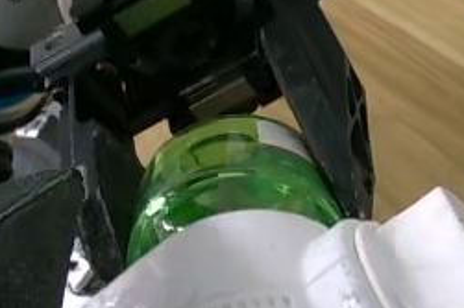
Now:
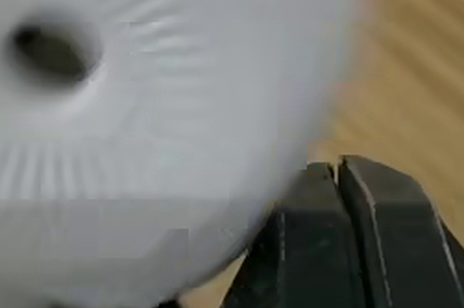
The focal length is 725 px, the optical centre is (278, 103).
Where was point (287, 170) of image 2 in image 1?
moved
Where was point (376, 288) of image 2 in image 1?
on the gripper
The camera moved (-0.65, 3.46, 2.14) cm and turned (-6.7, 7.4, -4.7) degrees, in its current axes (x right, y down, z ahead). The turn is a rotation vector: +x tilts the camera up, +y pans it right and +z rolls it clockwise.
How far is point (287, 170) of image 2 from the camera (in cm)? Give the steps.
In image 1: it moved, so can't triangulate
Depth by eye ≈ 6.6 cm
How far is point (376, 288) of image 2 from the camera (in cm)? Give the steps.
In image 1: it moves with the camera, so can't triangulate
Depth by eye ≈ 6.6 cm
